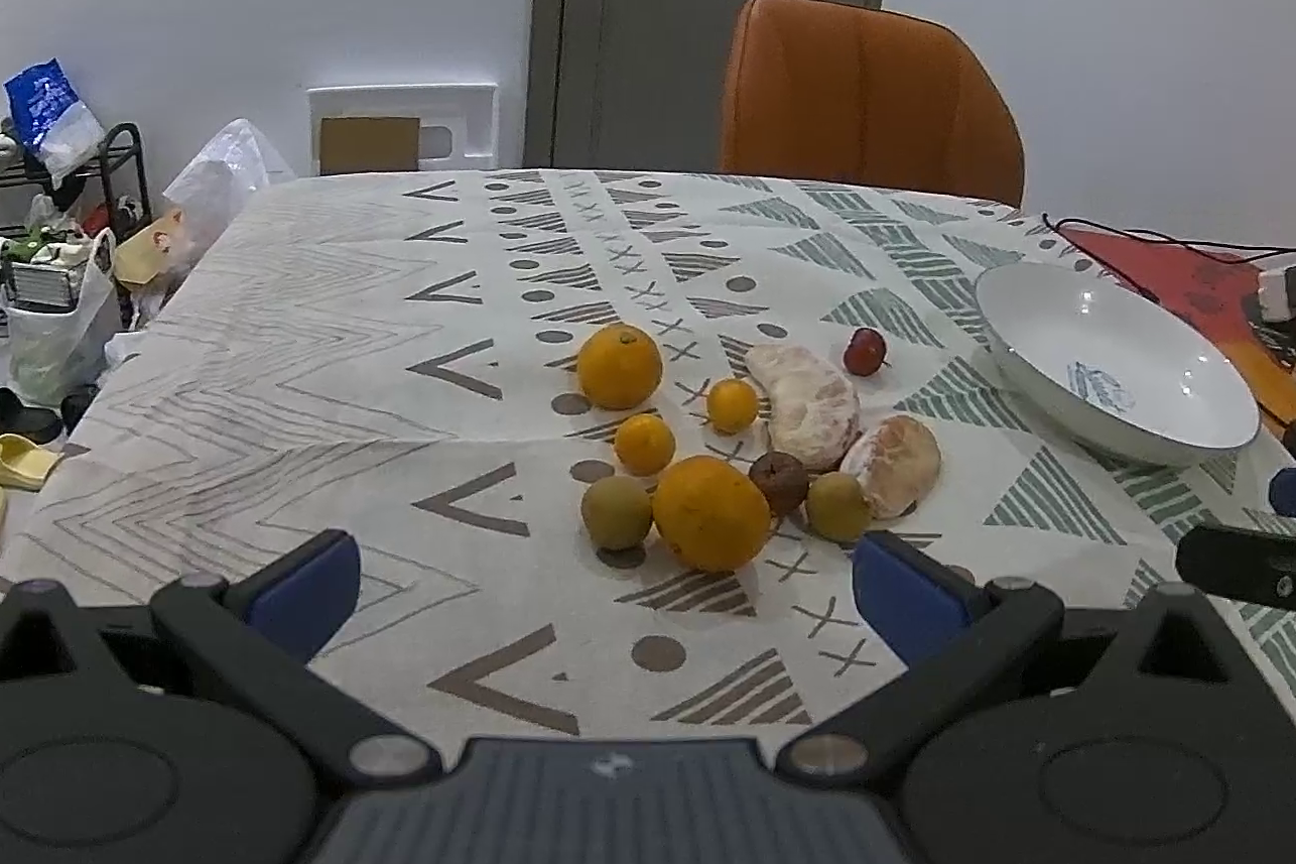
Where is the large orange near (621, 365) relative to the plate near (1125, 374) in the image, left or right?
Left

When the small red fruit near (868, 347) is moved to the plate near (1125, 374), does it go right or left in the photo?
Right

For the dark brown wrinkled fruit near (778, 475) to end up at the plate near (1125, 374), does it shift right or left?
Right

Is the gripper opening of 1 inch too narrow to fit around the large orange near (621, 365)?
Yes

